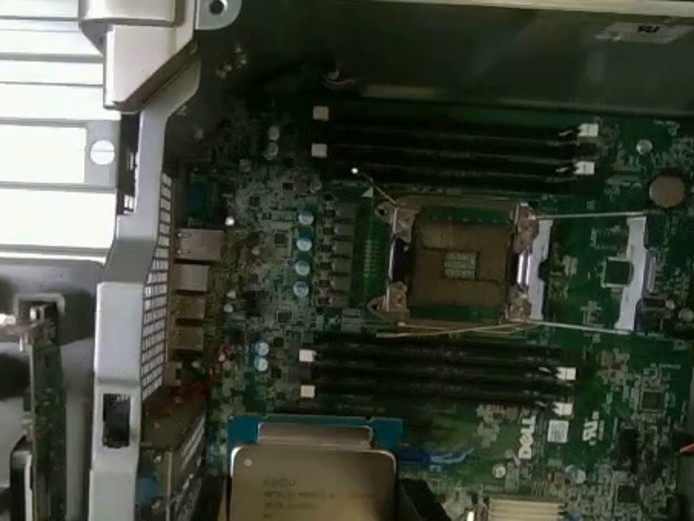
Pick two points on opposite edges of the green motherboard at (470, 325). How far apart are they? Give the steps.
Physical size ~ 29.2 cm
Opposite edges: (205, 304), (693, 344)
Size in the image = sqrt((693 - 205)**2 + (344 - 304)**2) = 490 px
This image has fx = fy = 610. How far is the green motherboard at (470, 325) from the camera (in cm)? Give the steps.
Depth = focal length * physical size / size in the image = 610 * 29.2 / 490 = 36.4 cm
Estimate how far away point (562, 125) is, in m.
0.34
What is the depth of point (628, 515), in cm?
36.4
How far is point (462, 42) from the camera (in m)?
0.25
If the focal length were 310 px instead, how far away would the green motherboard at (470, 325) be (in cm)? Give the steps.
Depth = focal length * physical size / size in the image = 310 * 29.2 / 490 = 18.5 cm
